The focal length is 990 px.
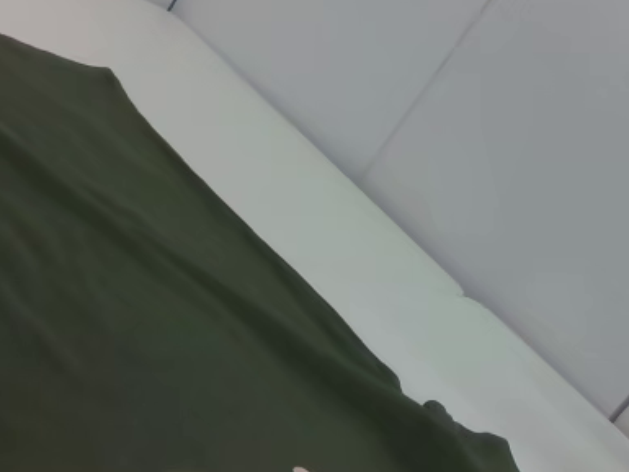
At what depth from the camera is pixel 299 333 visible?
0.622m

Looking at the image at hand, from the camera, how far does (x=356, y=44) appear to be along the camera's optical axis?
1.147 m

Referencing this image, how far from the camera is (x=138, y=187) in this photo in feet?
2.233

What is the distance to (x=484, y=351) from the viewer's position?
0.872m

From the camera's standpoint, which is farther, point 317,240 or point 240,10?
point 240,10

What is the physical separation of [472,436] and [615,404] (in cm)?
34.3

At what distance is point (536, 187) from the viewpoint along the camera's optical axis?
1.004m

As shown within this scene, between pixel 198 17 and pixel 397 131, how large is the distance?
0.348m

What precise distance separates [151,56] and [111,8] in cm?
11.2

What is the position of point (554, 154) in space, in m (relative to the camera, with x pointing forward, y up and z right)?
(0.997, 0.082, 0.240)

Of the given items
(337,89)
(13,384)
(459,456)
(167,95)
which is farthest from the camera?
(337,89)

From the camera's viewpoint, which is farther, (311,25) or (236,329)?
(311,25)

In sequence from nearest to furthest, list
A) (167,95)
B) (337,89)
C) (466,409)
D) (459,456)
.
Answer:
(459,456), (466,409), (167,95), (337,89)

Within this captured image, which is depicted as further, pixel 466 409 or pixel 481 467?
pixel 466 409

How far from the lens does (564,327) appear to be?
0.974 m

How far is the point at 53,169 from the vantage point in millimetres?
612

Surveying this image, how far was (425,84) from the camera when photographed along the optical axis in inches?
42.89

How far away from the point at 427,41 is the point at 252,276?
52.0 cm

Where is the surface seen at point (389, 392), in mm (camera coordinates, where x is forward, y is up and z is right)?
(605, -95, 45)

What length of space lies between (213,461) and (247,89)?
799mm

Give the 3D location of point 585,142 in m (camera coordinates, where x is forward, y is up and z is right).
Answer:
(0.979, 0.092, 0.266)

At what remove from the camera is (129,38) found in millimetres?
1041

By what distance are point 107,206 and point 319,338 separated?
6.22 inches
